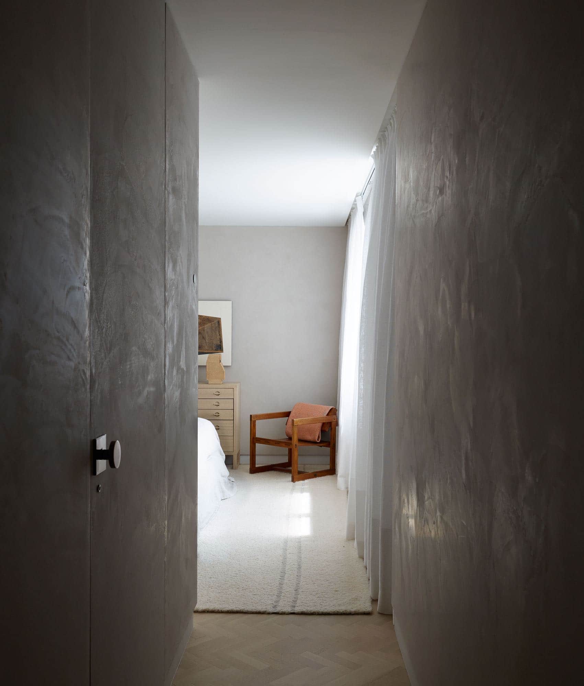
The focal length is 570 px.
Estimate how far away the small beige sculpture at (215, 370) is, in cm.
600.4
